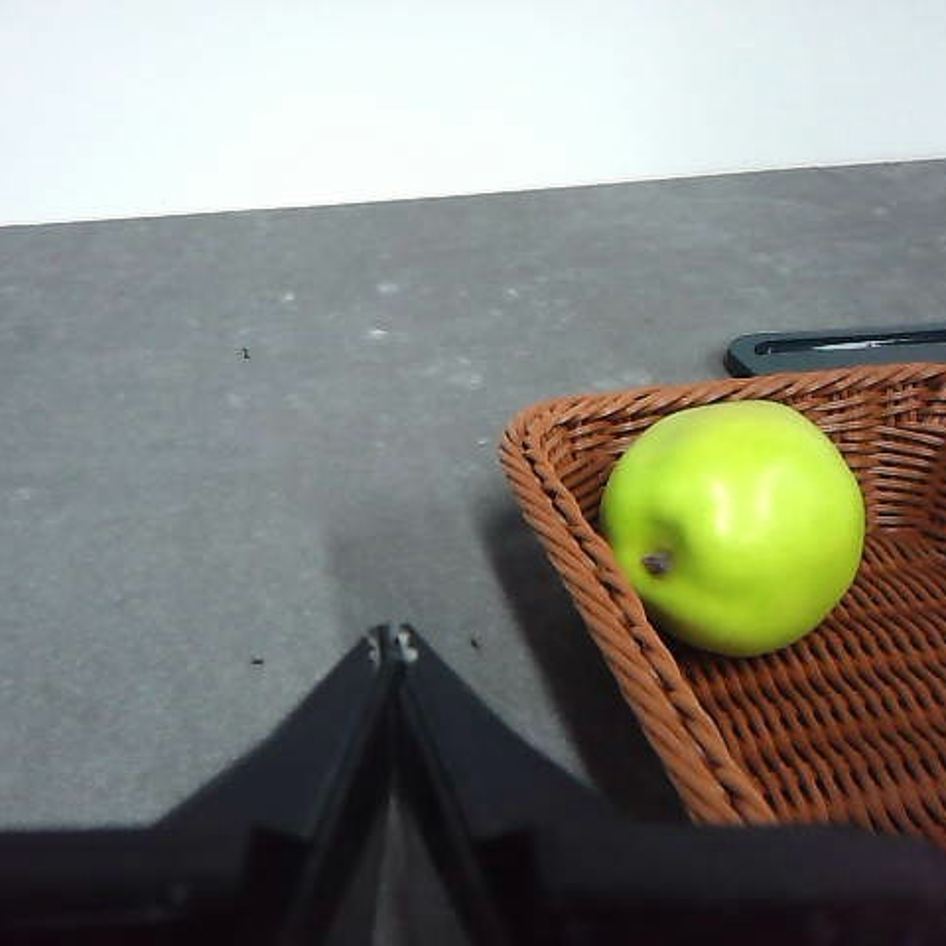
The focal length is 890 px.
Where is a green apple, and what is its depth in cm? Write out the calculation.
Location: (734, 527)
Edge pixels: (645, 430), (829, 614)
Size in the image = √((829 - 645)² + (614 - 430)²) = 260 px
Actual size ≈ 7.2 cm
Depth = focal length × actual size / size in the image = 890 × 7.2 / 260 = 24.6 cm
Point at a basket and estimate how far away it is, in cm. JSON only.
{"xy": [574, 535], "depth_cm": 24.7}
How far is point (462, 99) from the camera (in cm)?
71.3
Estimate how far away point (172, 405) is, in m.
0.452
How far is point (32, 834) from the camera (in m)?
0.058
